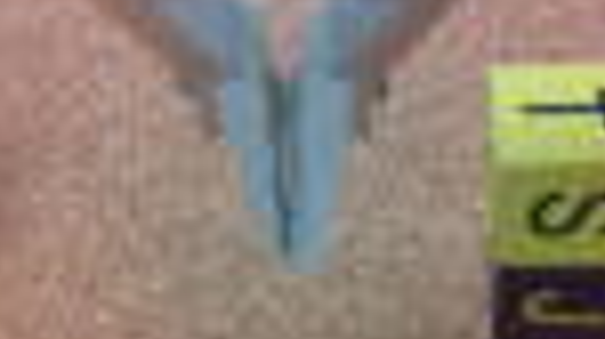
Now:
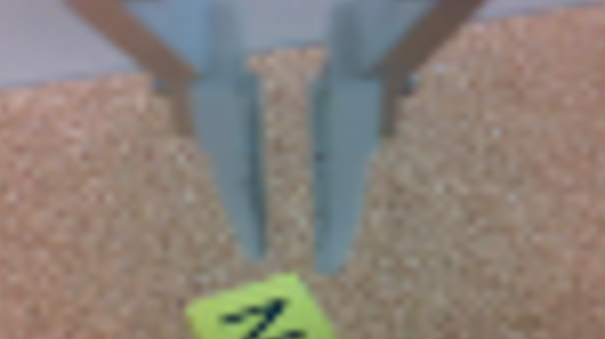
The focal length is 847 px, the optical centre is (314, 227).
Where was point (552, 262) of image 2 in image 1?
out of view
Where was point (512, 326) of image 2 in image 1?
out of view
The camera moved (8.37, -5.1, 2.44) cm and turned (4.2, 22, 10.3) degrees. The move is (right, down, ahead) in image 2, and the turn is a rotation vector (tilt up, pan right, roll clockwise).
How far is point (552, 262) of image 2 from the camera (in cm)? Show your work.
In image 1: out of view, so can't triangulate
Estimated depth ~ 31.6 cm
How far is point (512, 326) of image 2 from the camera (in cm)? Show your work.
In image 1: out of view, so can't triangulate
Estimated depth ~ 29.2 cm
